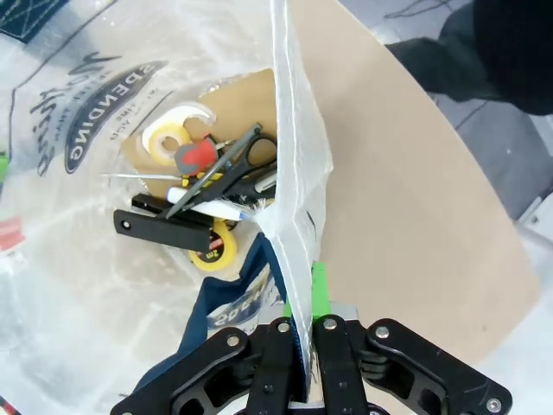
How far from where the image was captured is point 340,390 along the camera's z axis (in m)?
0.073

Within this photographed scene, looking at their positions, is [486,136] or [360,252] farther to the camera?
[486,136]

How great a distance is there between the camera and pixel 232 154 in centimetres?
31.5

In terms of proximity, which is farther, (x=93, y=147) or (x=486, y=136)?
(x=486, y=136)

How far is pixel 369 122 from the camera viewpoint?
1.243ft

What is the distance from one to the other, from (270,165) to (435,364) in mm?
279

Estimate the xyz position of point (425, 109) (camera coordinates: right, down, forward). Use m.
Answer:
(0.199, -0.140, 0.373)

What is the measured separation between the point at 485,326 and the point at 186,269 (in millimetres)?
540

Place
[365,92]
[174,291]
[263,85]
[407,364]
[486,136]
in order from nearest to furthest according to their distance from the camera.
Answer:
[407,364], [263,85], [365,92], [174,291], [486,136]

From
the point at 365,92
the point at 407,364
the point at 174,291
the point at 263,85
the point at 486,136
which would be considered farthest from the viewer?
the point at 486,136

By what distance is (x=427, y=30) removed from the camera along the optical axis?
3.247ft

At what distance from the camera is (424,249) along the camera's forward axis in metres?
0.427

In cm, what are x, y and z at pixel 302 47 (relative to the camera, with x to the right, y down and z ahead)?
(3.2, -20.7, 35.2)

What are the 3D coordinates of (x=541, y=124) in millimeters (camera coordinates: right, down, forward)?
(1394, -467, 1176)

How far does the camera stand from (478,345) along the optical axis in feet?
1.585

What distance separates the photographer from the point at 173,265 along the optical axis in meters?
0.428

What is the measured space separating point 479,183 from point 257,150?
13.19 inches

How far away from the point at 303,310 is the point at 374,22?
1.212m

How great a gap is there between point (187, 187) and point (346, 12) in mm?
297

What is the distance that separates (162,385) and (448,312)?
0.512m

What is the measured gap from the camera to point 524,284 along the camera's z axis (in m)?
0.451

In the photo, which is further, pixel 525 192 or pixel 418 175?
pixel 525 192

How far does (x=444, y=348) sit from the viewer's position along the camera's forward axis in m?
0.480
